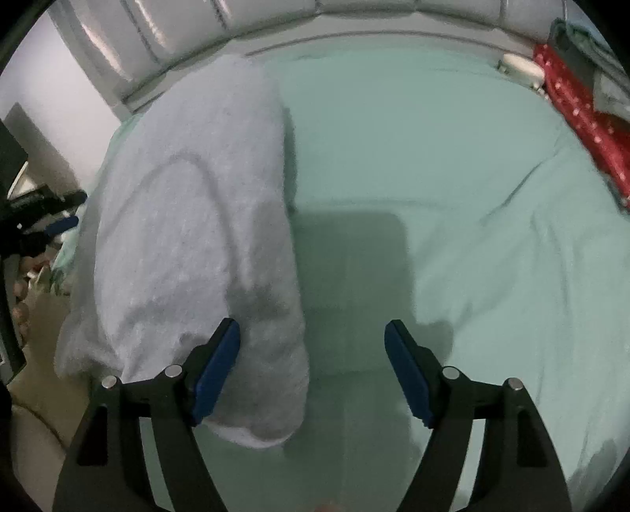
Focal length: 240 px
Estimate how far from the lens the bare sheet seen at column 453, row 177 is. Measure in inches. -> Maybe 6.9 inches.
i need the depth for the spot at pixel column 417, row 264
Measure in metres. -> That's 0.157 metres.
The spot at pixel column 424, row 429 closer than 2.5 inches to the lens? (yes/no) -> No
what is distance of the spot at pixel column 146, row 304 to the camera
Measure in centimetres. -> The depth is 11.5 centimetres.
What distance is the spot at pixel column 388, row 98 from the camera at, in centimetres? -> It's about 23.7 centimetres away.
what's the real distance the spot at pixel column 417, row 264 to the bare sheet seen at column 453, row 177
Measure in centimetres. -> The distance is about 9.1 centimetres.
